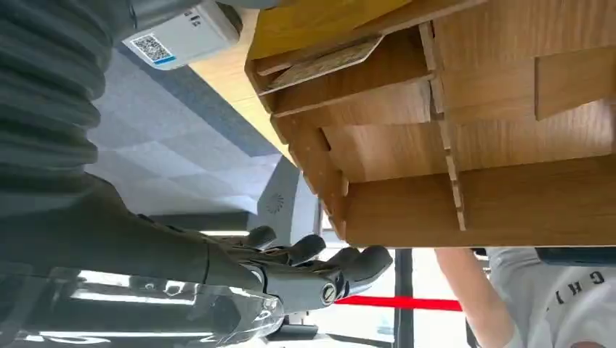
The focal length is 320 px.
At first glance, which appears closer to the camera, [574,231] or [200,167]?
[574,231]

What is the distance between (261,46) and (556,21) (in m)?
0.154

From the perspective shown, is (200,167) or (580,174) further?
(200,167)

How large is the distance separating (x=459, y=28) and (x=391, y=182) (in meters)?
0.141

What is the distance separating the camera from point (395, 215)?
263 millimetres

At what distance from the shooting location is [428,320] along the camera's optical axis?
3.112 m

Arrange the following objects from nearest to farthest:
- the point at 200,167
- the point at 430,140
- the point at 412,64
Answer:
the point at 412,64
the point at 430,140
the point at 200,167

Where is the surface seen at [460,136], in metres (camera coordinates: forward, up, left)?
(0.229, 0.029, -0.111)

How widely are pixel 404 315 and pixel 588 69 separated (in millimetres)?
3440

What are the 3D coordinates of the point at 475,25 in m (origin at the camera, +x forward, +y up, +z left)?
(0.160, 0.078, -0.086)

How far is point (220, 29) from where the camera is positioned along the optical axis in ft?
0.699

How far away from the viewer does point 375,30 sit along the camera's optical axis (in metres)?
0.153

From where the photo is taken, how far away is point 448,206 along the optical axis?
24.5 cm

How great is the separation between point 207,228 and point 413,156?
350.7cm

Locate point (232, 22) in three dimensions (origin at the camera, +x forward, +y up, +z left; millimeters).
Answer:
(220, 108, 54)

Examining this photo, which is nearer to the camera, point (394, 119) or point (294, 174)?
point (394, 119)

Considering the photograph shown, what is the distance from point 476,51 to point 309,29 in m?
0.093

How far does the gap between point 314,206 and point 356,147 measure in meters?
1.332

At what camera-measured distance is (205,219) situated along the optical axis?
353.2 cm

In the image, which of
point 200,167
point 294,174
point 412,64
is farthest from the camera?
point 200,167

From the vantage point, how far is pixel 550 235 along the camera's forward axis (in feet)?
0.669

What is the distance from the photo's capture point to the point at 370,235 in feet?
0.874

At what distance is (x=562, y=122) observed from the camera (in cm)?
20.1
